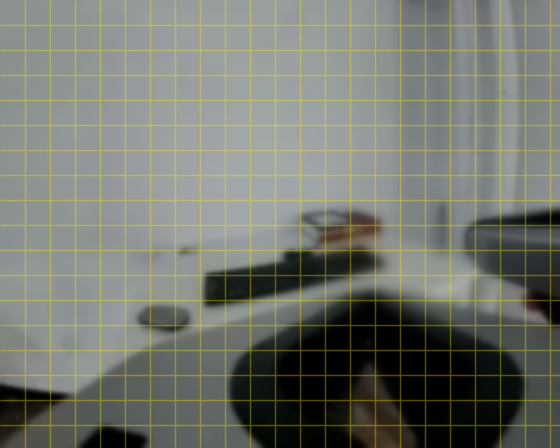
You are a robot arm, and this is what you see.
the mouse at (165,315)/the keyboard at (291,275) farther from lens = the keyboard
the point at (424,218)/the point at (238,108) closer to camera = the point at (238,108)
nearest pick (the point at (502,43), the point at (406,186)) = the point at (502,43)
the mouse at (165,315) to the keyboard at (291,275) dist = 11 in
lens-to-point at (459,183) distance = 32 in
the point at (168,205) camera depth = 35 in
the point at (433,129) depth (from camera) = 40 in
